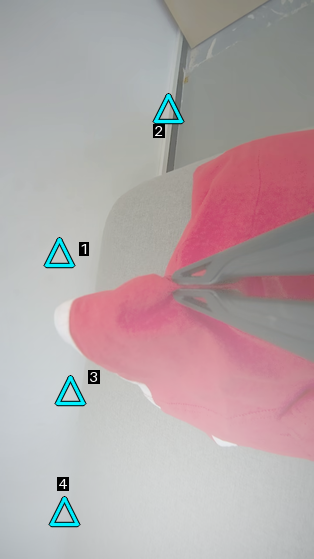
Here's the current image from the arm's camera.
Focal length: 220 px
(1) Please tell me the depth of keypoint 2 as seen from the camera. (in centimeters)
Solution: 64.9
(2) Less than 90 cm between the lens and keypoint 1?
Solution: Yes
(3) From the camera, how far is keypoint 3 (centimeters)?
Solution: 46.8
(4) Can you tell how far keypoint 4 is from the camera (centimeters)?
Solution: 46.3
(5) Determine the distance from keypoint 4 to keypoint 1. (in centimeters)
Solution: 59.7
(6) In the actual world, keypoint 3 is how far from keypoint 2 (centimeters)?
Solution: 82.0
